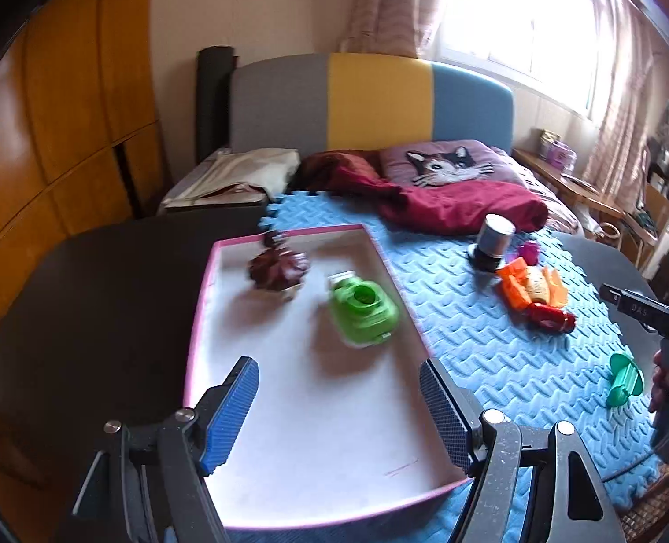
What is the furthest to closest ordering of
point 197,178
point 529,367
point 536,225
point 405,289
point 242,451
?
point 197,178 → point 536,225 → point 405,289 → point 529,367 → point 242,451

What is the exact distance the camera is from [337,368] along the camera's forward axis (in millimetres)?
217

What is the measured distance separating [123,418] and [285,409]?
17.6cm

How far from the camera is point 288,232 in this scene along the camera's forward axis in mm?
324

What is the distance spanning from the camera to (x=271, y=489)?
5.45 inches

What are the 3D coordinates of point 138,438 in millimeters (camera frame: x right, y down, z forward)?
(-62, 51, 55)

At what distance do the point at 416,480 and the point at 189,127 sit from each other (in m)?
1.504

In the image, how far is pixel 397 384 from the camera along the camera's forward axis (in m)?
0.205

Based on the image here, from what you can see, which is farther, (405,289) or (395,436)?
(405,289)

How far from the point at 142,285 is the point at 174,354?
154 millimetres

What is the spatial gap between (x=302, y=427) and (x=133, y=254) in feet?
1.389

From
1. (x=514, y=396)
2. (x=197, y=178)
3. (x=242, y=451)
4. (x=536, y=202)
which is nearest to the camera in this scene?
(x=242, y=451)

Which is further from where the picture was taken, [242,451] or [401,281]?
[401,281]

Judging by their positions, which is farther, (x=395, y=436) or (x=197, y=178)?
(x=197, y=178)

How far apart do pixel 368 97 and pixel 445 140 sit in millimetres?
322

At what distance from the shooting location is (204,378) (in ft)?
0.654

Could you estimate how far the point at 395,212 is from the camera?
396mm

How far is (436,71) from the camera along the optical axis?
74.0cm

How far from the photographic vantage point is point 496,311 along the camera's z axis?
0.884 ft

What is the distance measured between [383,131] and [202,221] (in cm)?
71.2

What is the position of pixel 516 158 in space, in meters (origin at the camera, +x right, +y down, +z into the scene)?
(0.896, -0.577, 1.033)

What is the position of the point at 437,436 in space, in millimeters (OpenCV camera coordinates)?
(79, 125, 168)

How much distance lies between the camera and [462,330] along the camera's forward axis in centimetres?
25.0
